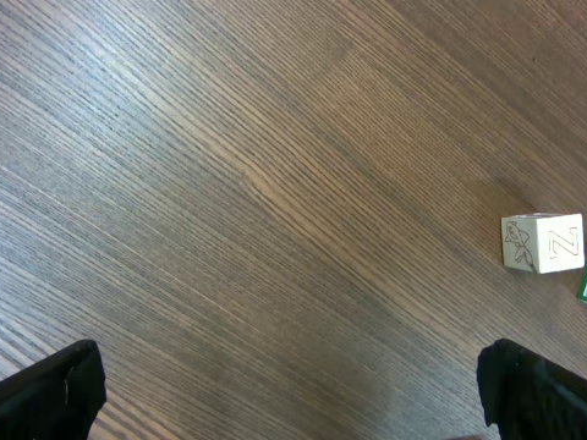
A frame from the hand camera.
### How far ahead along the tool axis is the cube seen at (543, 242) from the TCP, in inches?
4.5

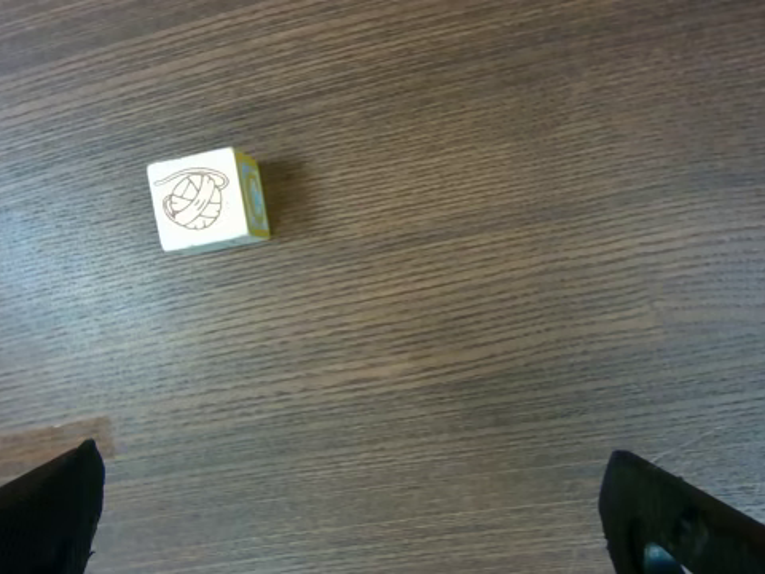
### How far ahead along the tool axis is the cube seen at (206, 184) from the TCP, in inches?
3.7

